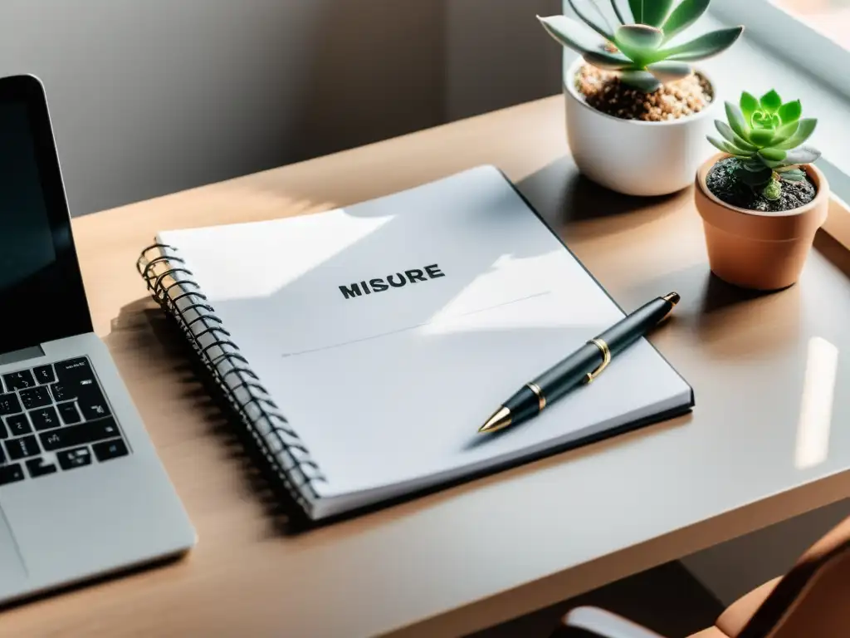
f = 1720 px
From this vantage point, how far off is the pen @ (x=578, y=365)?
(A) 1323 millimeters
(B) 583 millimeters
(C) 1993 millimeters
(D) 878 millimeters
D
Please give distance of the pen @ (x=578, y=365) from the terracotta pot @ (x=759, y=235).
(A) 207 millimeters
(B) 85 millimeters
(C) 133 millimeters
C
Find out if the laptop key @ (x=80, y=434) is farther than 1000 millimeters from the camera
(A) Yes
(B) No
B
